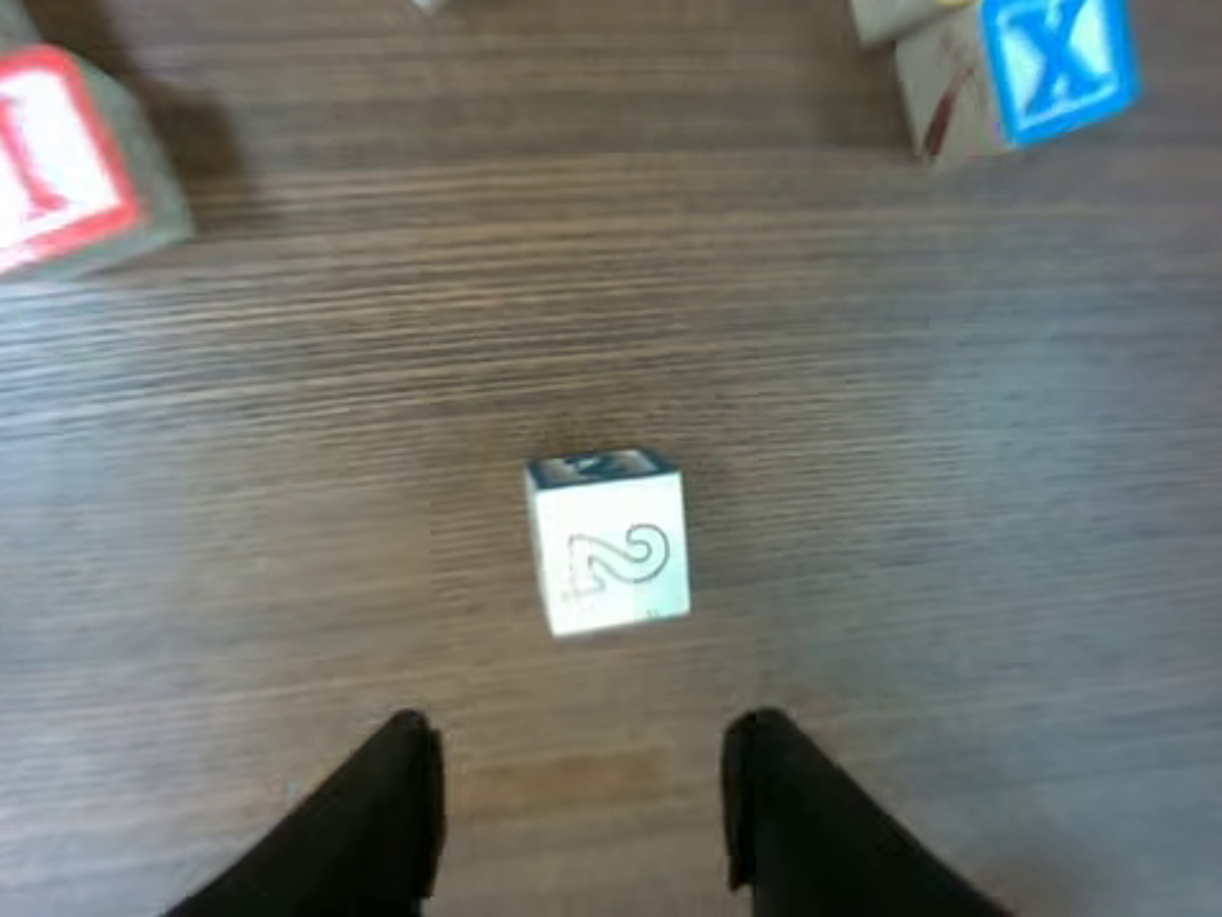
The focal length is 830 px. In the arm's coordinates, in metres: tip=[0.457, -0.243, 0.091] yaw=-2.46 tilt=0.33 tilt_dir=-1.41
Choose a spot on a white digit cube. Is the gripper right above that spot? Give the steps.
White digit cube: pixel (612, 541)
Going straight down, the gripper lands at: (530, 560)
Error right in the picture ≈ 0.016 m
Error up in the picture ≈ 0.005 m
Picture right, in the arm's axes = (cos(yaw), sin(yaw)) = (cos(-2.46), sin(-2.46)) = (-0.777, -0.630)
Picture up, in the arm's axes = (-sin(yaw), cos(yaw)) = (0.630, -0.777)
Move = error right × picture right + error up × picture up = 0.016 × (-0.777, -0.630) + 0.005 × (0.630, -0.777) = (-0.009, -0.014) m
Target = tip + move = (0.457, -0.243) + (-0.009, -0.014) = (0.448, -0.257) m
Length of the move = √((-0.009)² + (-0.014)²) = 0.017 m
Lined up (within 0.02 m)? 0.017 < 0.02, so yes
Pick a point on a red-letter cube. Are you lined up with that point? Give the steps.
Red-letter cube: pixel (21, 156)
Going straight down, the gripper lands at: (530, 560)
Error right in the picture ≈ -0.085 m
Error up in the picture ≈ 0.074 m
Picture right, in the arm's axes = (cos(yaw), sin(yaw)) = (cos(-2.46), sin(-2.46)) = (-0.777, -0.630)
Picture up, in the arm's axes = (-sin(yaw), cos(yaw)) = (0.630, -0.777)
Move = error right × picture right + error up × picture up = -0.085 × (-0.777, -0.630) + 0.074 × (0.630, -0.777) = (0.113, -0.004) m
Target = tip + move = (0.457, -0.243) + (0.113, -0.004) = (0.570, -0.247) m
Length of the move = √(0.113² + (-0.004)²) = 0.113 m
Lined up (within 0.02 m)? 0.113 ≥ 0.02, so no
